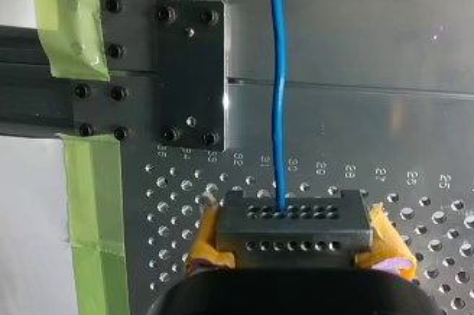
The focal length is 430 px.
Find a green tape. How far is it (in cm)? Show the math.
Location: (67, 0)
Edges: (37, 32), (101, 24)
Apparent span = sqrt((101 - 37)^2 + (32 - 24)^2) = 64 px
Actual span: about 4.8 cm
Depth = focal length * actual span / apparent span = 430 * 4.8 / 64 = 32.2 cm
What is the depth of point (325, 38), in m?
0.274
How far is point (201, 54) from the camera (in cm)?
29.1
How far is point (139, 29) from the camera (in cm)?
30.2
